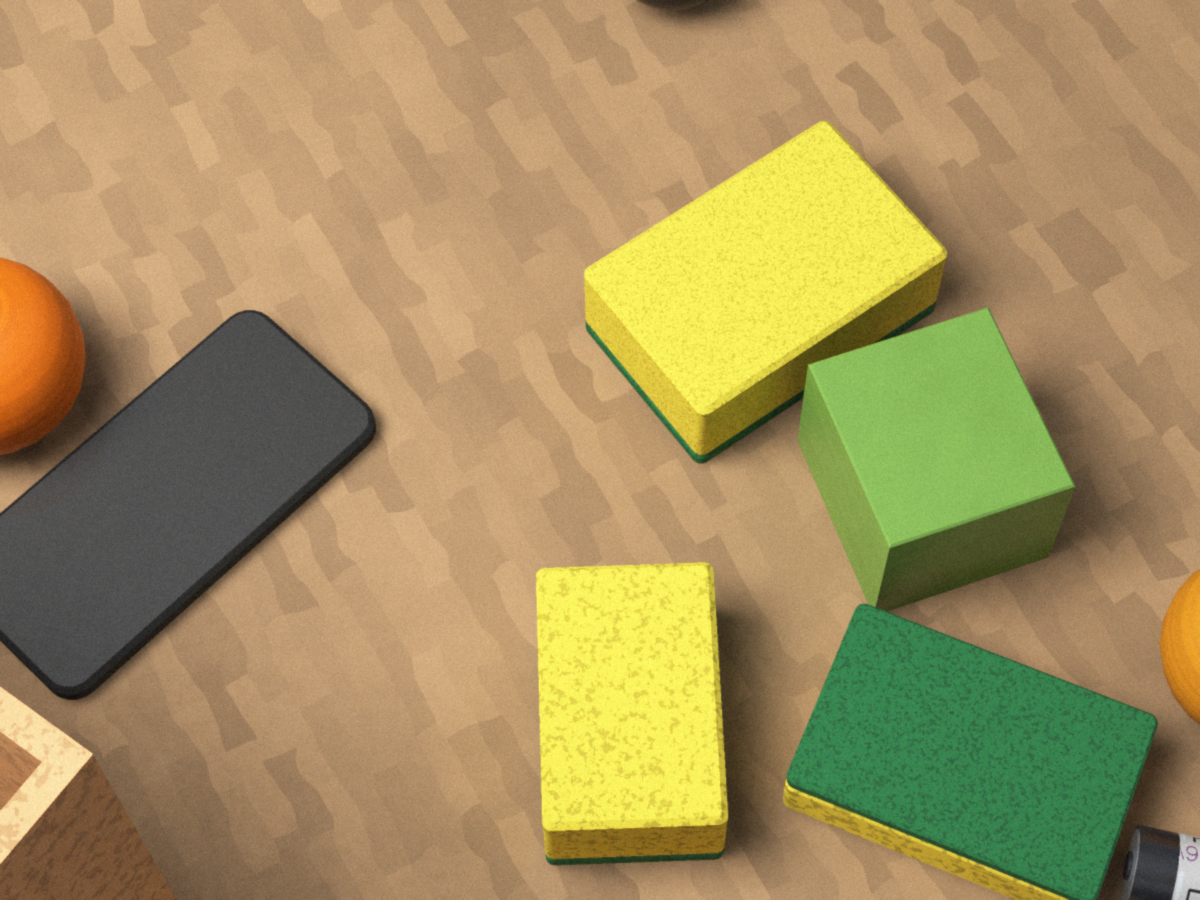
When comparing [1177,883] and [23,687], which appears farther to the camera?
[23,687]

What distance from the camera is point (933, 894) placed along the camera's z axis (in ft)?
2.557

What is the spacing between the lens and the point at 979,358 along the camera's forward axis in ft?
2.622

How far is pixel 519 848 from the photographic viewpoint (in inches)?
30.99

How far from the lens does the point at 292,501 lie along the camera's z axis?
2.734ft

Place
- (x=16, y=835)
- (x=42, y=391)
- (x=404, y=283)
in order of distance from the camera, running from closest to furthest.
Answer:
(x=16, y=835)
(x=42, y=391)
(x=404, y=283)

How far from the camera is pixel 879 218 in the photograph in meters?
0.842

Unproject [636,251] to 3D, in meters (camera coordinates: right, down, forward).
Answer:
(0.012, -0.067, 0.837)

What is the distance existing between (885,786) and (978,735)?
0.112 ft

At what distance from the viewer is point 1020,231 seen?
0.886m

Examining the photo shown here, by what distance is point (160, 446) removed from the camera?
2.762 feet

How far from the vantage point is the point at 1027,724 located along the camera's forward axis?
0.776m

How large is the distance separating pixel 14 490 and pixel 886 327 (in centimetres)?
30.3

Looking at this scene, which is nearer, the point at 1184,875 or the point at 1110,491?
the point at 1184,875

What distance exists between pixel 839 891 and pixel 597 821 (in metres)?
0.086

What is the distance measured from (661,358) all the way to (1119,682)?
183 mm

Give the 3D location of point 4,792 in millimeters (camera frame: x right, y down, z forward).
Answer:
(-158, 91, 658)
